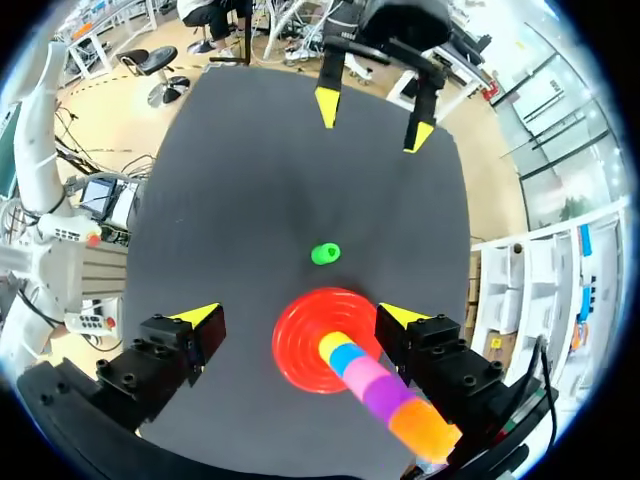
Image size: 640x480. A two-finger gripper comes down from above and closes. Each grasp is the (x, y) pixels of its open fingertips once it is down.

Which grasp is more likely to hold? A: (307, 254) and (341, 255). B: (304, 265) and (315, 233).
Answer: A

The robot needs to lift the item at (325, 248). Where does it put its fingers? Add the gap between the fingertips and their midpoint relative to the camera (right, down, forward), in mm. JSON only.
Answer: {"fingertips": [[319, 238], [328, 269]], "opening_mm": 45, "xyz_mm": [22, 28, 289]}

